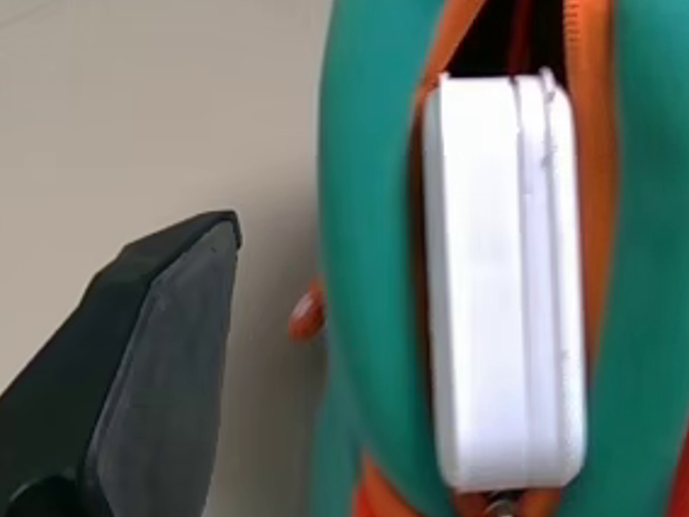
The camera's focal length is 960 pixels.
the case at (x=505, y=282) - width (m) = 0.030
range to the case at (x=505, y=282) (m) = 0.187
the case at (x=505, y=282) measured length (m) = 0.083
